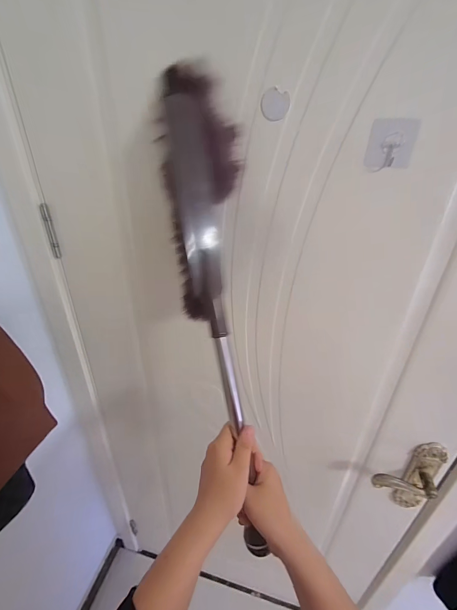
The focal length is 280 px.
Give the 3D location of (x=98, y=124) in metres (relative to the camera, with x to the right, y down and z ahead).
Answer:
(-0.208, -0.289, 0.450)

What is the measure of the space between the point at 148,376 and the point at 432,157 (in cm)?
66.7

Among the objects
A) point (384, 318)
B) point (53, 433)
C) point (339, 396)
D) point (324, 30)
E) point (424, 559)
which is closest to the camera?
point (324, 30)

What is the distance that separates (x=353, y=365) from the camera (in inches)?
20.76

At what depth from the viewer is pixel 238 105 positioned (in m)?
0.38

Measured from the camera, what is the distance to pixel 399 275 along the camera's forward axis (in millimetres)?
427

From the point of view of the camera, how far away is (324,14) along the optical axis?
1.062ft

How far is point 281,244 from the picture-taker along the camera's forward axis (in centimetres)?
45.3

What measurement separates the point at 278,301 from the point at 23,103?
547 mm

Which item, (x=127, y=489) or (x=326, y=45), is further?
(x=127, y=489)

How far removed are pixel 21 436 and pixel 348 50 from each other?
28.15 inches

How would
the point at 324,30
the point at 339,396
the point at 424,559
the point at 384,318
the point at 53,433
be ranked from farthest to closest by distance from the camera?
the point at 53,433
the point at 424,559
the point at 339,396
the point at 384,318
the point at 324,30

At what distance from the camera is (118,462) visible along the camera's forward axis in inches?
36.76

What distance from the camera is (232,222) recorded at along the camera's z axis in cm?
45.9

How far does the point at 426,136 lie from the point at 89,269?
61.5cm

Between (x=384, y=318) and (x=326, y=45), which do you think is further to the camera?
(x=384, y=318)

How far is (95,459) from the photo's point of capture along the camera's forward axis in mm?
984

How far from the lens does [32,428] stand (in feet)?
1.54

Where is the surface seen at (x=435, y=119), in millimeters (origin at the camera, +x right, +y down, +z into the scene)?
(250, -224, 339)

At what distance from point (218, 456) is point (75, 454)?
3.190 ft

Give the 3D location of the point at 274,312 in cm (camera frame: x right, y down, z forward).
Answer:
(8.4, 1.3, 51.1)

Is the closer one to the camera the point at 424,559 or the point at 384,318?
the point at 384,318

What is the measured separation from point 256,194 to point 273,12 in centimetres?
20.7
